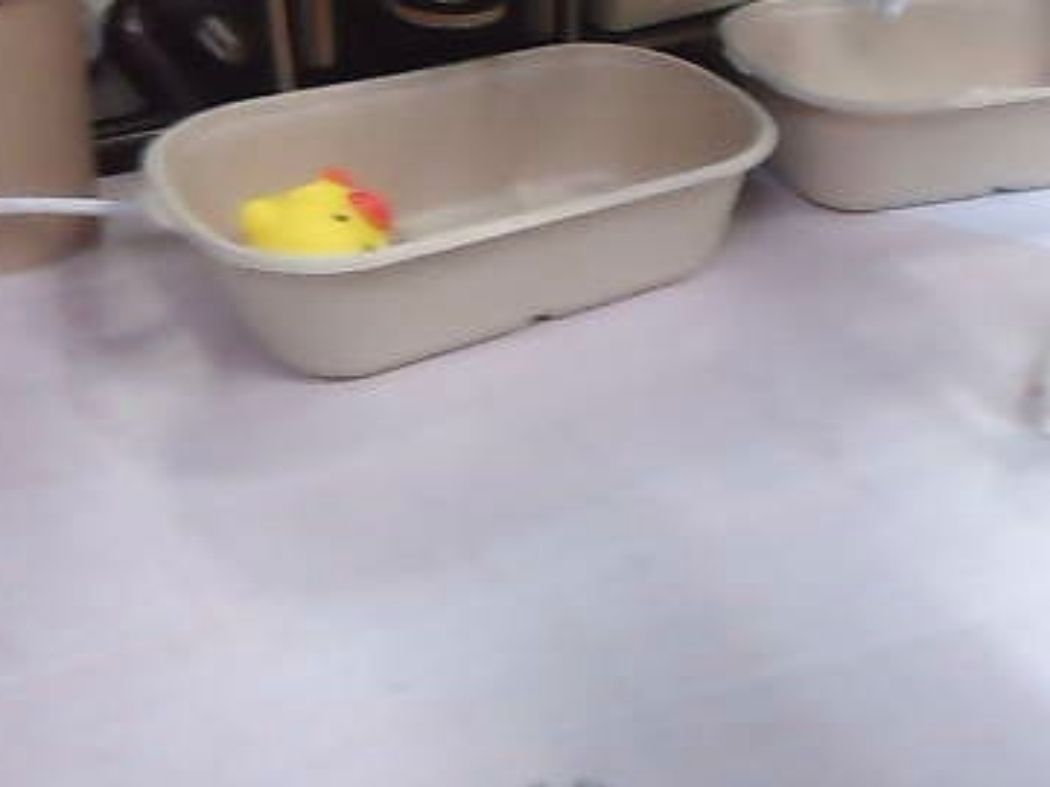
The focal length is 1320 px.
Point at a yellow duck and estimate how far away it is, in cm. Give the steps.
Pixel: (319, 217)
Opposite edges: (243, 212), (389, 212)
Size in the image = 389 - 243 = 146 px
Actual size ≈ 4.0 cm
Distance from the camera = focal length · actual size / size in the image = 1320 · 4.0 / 146 = 36.2 cm
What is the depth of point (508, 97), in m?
0.459
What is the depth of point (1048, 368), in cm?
38.5
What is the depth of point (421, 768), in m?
0.267
